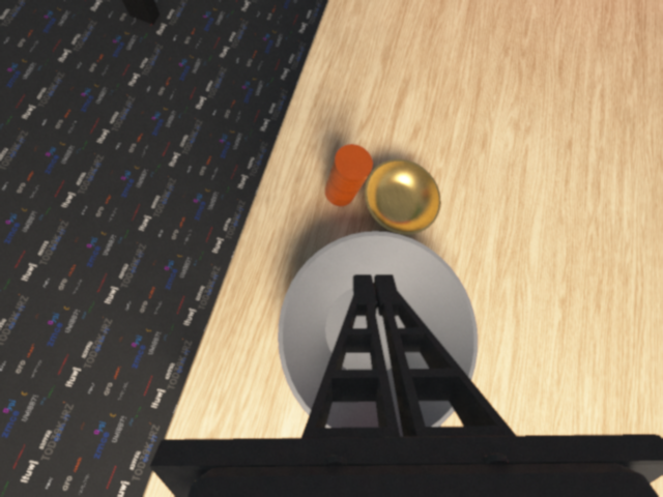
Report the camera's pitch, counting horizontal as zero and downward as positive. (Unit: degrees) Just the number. 75
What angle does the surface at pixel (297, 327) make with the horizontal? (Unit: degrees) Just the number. 48
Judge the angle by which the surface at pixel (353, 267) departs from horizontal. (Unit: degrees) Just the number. 47
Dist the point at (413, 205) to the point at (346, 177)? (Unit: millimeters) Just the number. 124
